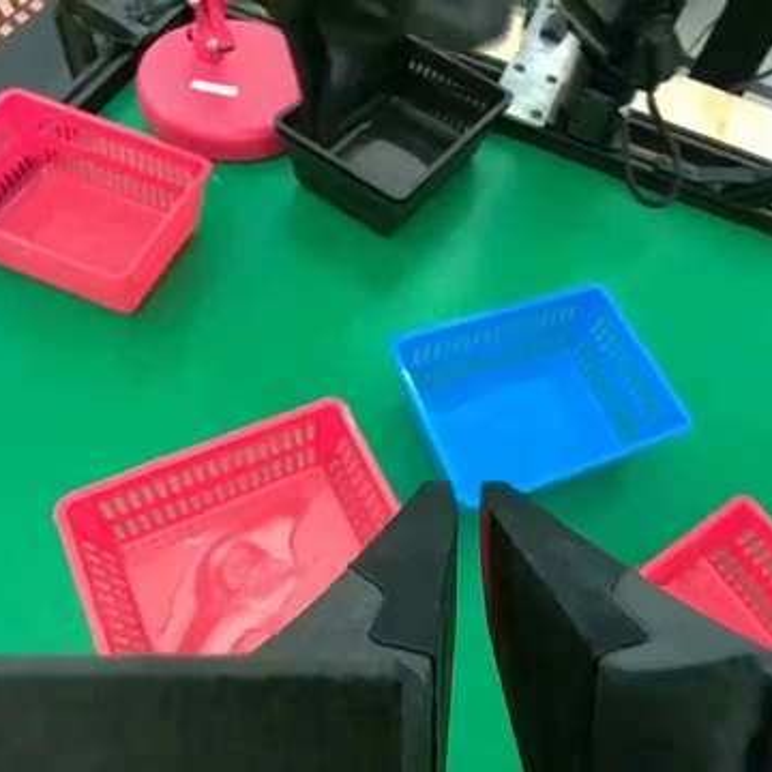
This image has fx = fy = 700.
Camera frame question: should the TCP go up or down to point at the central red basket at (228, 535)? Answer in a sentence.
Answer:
It's down.
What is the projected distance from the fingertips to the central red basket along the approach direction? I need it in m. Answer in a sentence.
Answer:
The central red basket is 0.241 m ahead.
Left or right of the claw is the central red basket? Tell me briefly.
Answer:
Looks like left.
